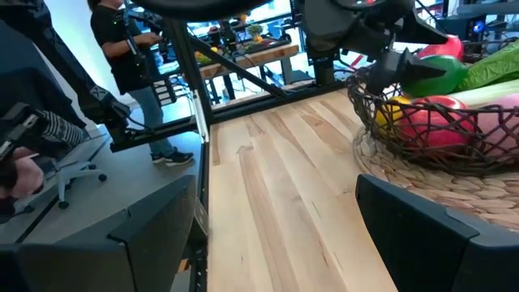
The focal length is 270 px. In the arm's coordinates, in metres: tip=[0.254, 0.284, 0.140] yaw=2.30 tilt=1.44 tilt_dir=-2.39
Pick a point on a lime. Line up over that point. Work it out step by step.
Lime: at (430, 77)
Where the gripper would land: below the picture
Offset right in the picture ≈ 0.230 m
Offset up in the picture ≈ 0.298 m
Picture right, in the arm's axes = (cos(yaw), sin(yaw)) = (cos(2.30), sin(2.30)) = (-0.666, 0.746)
Picture up, in the arm's axes = (-sin(yaw), cos(yaw)) = (-0.746, -0.666)
Move = offset right × picture right + offset up × picture up = 0.230 × (-0.666, 0.746) + 0.298 × (-0.746, -0.666) = (-0.375, -0.027) m
New position = tip + move = (0.254, 0.284) + (-0.375, -0.027) = (-0.121, 0.257) m
Length of the move = √((-0.375)² + (-0.027)²) = 0.376 m
Lined up before the move (within 0.02 m)? 0.376 ≥ 0.02, so no
